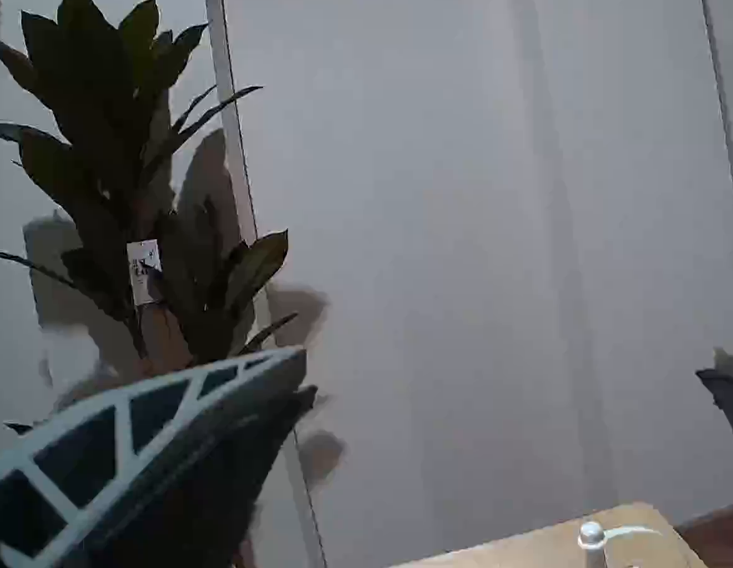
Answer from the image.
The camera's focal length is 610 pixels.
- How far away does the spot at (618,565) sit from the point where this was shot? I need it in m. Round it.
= 0.4
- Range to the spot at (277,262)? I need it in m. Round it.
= 1.4
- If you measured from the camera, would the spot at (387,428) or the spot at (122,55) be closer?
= spot at (122,55)
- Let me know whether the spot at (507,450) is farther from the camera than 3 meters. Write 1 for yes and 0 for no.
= 0
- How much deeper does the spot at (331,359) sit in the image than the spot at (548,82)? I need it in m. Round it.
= 0.3
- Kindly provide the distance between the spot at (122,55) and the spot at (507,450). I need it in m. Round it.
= 1.4
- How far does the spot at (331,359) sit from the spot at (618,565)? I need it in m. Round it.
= 1.3
